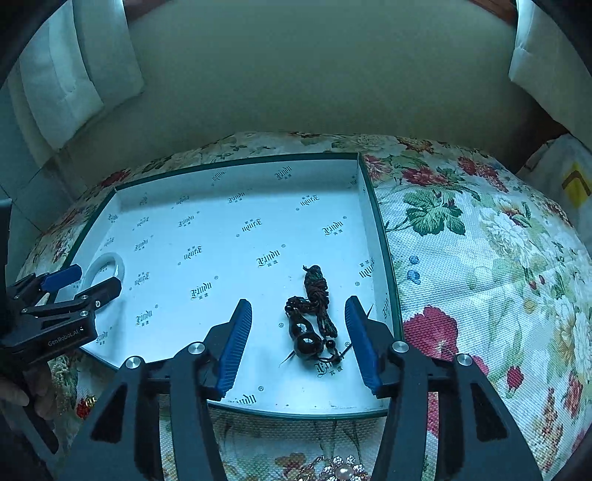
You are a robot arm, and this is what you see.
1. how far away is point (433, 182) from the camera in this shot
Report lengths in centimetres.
The camera is 24.9 centimetres from point (433, 182).
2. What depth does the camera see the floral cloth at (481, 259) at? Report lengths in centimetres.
I'd say 15.5 centimetres.
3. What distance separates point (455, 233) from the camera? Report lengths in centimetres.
The camera is 17.6 centimetres from point (455, 233).
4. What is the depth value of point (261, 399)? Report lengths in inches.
Looks like 4.4 inches.
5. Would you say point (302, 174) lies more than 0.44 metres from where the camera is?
no
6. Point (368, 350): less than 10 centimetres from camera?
yes
